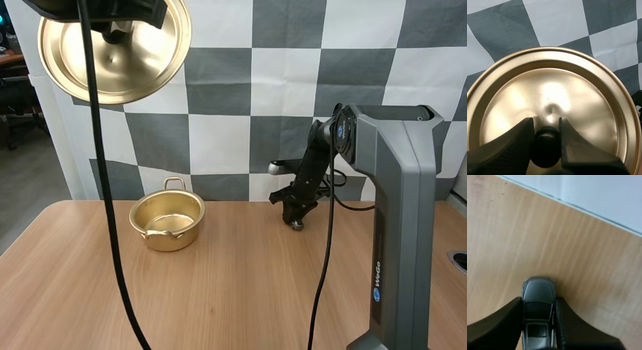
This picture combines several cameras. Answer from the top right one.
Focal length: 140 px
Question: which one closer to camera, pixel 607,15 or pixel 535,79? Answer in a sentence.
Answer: Comparing how far pixel 607,15 and pixel 535,79 are from the camera, the nearer is pixel 535,79.

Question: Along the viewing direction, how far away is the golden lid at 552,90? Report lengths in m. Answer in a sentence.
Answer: Relative to the camera, the golden lid at 552,90 sits at a depth of 0.149 m.

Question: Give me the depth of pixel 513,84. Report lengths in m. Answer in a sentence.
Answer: The depth of pixel 513,84 is 0.153 m.

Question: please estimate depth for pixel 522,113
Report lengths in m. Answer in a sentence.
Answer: The distance between the lens and pixel 522,113 is 0.146 m.

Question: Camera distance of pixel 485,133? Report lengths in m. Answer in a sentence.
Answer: From the lens, pixel 485,133 is about 0.150 m away.

